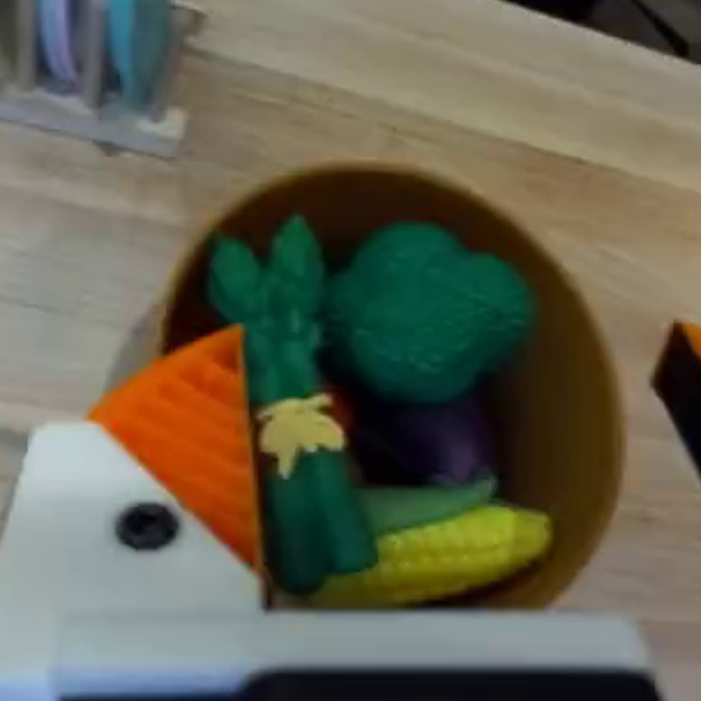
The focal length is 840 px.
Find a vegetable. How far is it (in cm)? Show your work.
Location: (430, 314)
Edge pixels: (356, 254), (487, 370)
Size in pixels = √((487 - 356)² + (370 - 254)²) = 175 px
Real size ≈ 5.1 cm
Distance = focal length · real size / size in pixels = 840 · 5.1 / 175 = 24.5 cm
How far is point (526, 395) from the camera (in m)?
0.279
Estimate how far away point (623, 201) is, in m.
0.412
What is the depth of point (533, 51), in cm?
43.3
